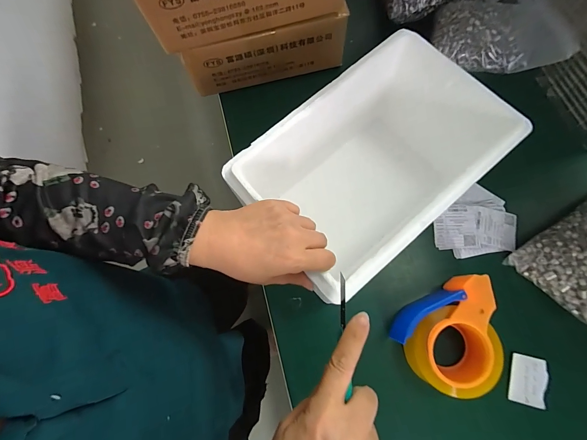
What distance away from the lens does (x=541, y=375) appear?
0.393 meters

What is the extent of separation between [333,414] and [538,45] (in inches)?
24.50

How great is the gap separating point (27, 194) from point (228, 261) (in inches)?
6.31

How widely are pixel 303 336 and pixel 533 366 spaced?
0.313 metres

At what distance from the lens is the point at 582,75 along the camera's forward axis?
0.463 m

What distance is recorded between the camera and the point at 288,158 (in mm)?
376

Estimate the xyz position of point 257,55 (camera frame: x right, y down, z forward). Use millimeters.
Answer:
(-58, -264, 473)

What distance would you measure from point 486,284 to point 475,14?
0.441 metres

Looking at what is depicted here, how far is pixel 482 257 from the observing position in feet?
1.450

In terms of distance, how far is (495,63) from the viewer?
49.7cm

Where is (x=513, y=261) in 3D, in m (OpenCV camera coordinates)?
(0.320, 0.060, 0.427)

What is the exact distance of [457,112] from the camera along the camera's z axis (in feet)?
1.186

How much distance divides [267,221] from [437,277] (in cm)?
30.8

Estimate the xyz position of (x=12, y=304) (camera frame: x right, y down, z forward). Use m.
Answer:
(-0.165, 0.049, 0.173)

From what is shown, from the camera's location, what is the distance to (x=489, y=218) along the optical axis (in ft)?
1.490

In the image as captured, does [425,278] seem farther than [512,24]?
No

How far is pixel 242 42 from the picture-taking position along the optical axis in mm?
441

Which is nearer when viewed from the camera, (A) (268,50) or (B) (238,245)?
(B) (238,245)

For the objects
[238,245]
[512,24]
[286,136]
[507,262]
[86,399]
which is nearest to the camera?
[86,399]

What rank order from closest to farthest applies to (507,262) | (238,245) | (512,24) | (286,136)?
(238,245) → (286,136) → (507,262) → (512,24)

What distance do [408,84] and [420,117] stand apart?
45mm

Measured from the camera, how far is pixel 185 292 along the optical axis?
42.9 centimetres

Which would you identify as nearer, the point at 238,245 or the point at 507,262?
the point at 238,245
